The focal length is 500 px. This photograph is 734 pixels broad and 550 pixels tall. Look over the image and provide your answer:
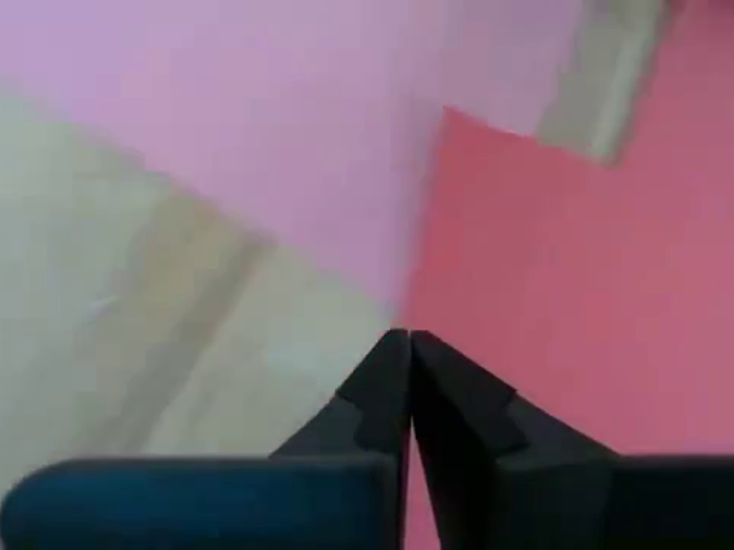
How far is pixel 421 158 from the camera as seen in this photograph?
0.576 ft

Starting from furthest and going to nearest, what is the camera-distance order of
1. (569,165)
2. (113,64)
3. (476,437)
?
(569,165) > (113,64) > (476,437)

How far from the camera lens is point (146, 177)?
0.151 metres

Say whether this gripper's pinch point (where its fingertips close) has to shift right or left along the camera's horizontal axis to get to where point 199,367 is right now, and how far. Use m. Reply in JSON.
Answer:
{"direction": "left", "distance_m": 0.058}

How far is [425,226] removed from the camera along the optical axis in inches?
6.66

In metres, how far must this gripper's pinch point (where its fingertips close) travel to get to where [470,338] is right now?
0.058

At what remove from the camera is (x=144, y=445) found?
5.24 inches

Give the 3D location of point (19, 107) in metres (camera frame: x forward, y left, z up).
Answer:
(0.148, 0.105, 0.050)

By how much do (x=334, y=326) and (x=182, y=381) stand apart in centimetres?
4.6

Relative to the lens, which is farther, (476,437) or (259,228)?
(259,228)

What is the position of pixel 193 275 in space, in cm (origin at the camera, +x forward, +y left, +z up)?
(14.8, 5.2, 0.0)

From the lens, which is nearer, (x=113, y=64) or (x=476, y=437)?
(x=476, y=437)

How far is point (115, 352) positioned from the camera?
137 millimetres

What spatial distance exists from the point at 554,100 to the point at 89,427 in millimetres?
196

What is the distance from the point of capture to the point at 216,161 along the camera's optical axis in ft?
0.518

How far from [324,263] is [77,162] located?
80mm

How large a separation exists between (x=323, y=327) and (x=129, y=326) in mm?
55

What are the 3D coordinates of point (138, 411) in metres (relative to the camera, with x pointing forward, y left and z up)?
(0.135, 0.063, -0.037)

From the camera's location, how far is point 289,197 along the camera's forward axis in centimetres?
16.1

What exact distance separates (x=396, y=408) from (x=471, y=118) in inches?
5.59

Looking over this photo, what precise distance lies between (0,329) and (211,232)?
0.201ft

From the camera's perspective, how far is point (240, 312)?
0.485 ft

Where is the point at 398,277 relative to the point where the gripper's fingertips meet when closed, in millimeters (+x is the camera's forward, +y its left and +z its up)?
(53, 0, 18)

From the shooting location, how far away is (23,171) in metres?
0.144

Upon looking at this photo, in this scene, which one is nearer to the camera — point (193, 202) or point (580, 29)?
point (193, 202)

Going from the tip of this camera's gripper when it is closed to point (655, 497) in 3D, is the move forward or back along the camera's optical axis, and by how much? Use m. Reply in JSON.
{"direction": "back", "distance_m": 0.074}

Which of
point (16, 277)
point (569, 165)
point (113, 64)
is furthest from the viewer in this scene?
point (569, 165)
